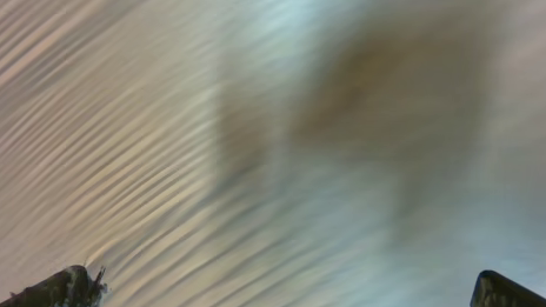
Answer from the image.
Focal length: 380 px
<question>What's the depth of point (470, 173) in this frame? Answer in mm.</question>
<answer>156 millimetres.</answer>
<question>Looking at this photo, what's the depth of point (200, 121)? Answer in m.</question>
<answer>0.174 metres.</answer>
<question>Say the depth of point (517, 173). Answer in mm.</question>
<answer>152 millimetres.</answer>
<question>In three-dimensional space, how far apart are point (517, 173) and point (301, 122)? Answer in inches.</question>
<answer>3.6 inches.</answer>
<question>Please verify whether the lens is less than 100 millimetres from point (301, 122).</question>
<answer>No.</answer>
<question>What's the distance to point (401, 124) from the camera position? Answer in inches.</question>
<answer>6.1 inches.</answer>
